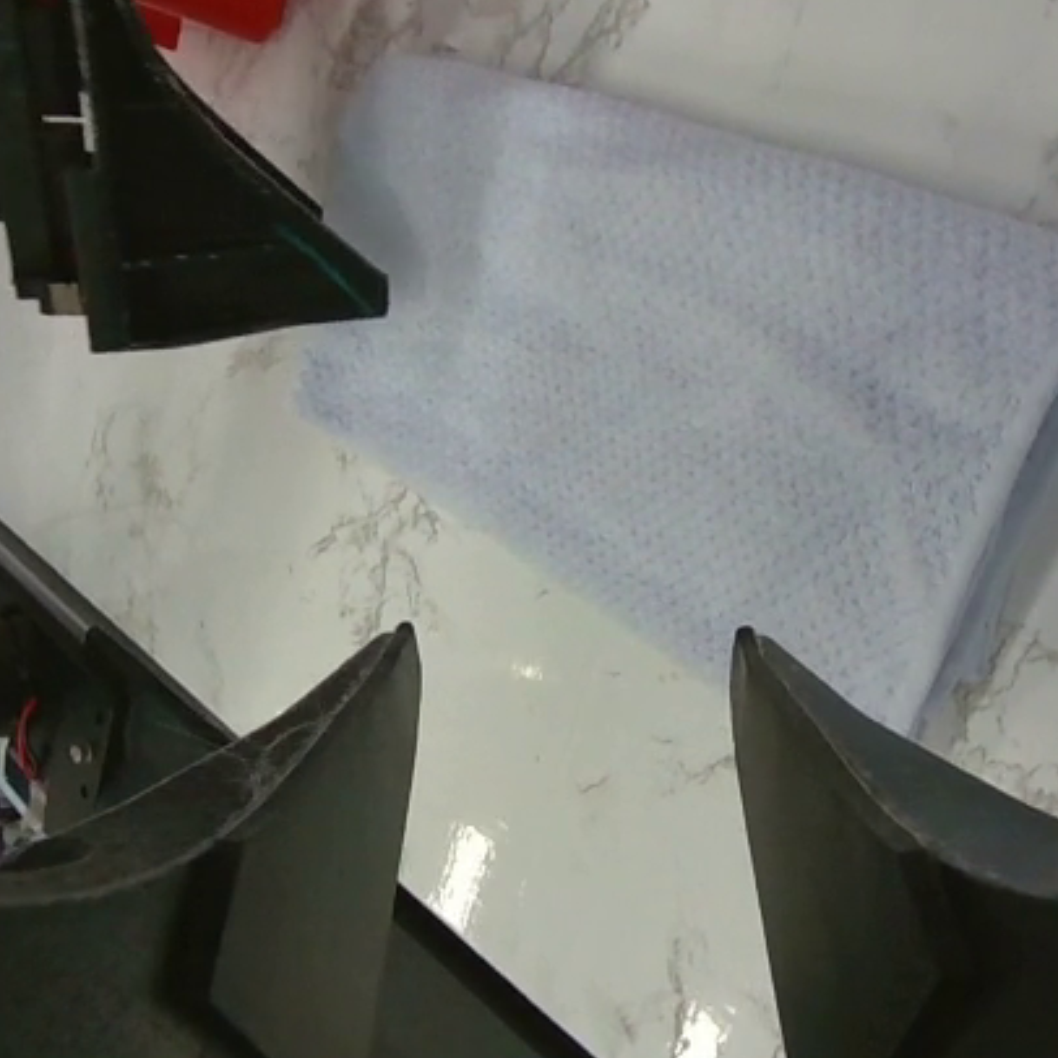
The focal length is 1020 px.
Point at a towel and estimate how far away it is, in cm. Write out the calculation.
Pixel: (772, 389)
Edge pixels: (608, 608), (763, 143)
Span in pixels = √((763 - 608)² + (608 - 143)²) = 490 px
Physical span ≈ 13.6 cm
Depth = focal length · physical span / span in pixels = 1020 · 13.6 / 490 = 28.3 cm
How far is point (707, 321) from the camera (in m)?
0.272
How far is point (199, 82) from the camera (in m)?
0.439
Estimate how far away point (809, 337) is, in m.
0.253
